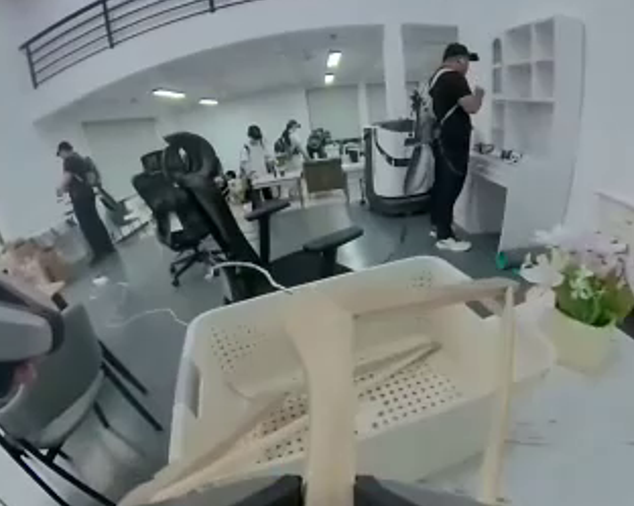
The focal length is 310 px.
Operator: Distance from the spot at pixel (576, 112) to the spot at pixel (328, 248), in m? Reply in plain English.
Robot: That's roughly 2.28m.
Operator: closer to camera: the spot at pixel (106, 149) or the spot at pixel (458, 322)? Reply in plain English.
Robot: That would be the spot at pixel (458, 322).
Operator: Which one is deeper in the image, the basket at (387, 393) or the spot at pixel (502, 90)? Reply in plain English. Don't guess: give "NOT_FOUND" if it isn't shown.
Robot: The more distant is the spot at pixel (502, 90).
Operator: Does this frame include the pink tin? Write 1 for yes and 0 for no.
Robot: 0
